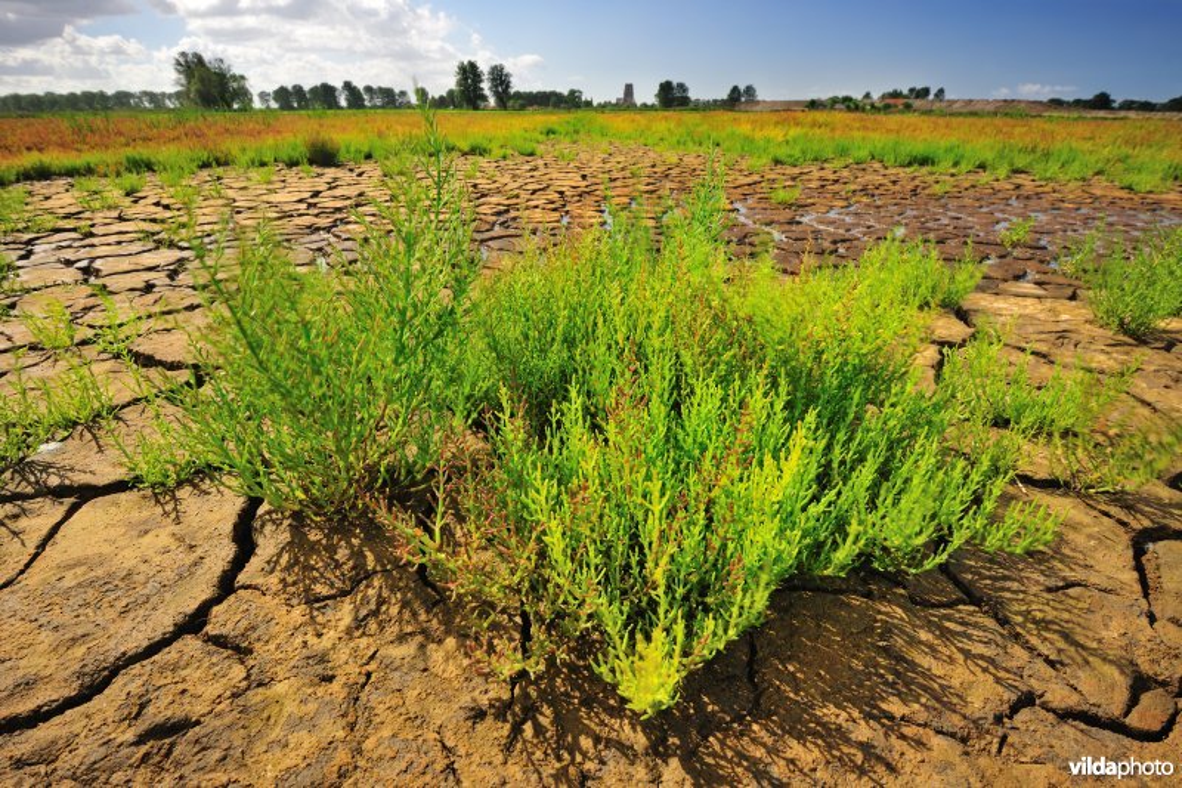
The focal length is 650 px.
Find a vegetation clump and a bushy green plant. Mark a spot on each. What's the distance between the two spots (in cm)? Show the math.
Vegetation clump: pixel (618, 420), depth: about 48.1 cm
Bushy green plant: pixel (339, 355), depth: about 49.6 cm
Offset in the image plane: about 21.8 cm
Depth offset = 49.6 - 48.1 = 1.5 cm
Distance = sqrt(offset in the image plane^2 + depth offset^2) = sqrt(21.8^2 + 1.5^2) = 21.9 cm
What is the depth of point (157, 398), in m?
0.67
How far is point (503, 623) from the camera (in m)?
0.45
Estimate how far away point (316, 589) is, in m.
0.47
